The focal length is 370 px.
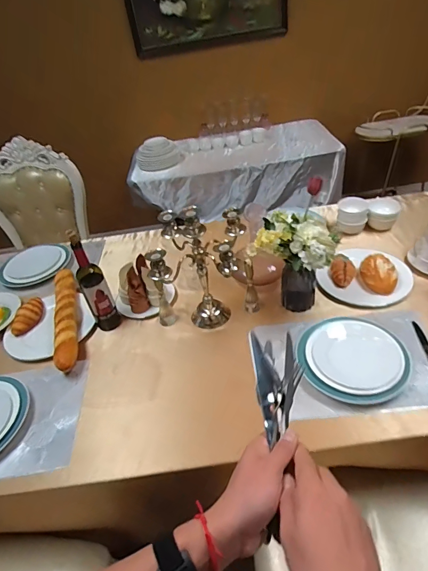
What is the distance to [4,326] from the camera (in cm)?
122.5

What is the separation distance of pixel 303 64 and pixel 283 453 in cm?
273.4

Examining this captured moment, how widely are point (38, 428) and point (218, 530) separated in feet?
2.433

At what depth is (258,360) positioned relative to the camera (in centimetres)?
48.8

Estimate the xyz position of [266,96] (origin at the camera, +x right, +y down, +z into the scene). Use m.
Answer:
(0.373, -1.329, 2.608)

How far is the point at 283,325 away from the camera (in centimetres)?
108.2

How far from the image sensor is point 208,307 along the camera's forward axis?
1155 millimetres

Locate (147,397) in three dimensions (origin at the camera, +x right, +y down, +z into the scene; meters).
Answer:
(-0.171, 0.290, 0.970)

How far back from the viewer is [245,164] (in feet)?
7.016

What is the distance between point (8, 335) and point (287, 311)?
2.889 ft

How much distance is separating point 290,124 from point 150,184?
3.738 ft

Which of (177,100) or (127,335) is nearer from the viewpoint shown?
(127,335)

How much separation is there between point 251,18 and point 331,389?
2307 mm

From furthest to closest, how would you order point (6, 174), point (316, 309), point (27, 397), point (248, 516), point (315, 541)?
point (6, 174) > point (316, 309) > point (27, 397) > point (248, 516) > point (315, 541)

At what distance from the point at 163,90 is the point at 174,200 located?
2.678 feet

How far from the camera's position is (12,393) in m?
0.977

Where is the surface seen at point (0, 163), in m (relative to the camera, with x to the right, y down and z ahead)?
(-1.065, -0.609, 1.879)

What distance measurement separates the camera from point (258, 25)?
2.279m

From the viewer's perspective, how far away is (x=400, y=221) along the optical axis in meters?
1.438

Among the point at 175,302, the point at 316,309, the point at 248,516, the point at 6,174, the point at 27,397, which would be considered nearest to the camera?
the point at 248,516

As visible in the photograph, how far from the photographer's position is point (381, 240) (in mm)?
1366

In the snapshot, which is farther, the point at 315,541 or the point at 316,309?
the point at 316,309
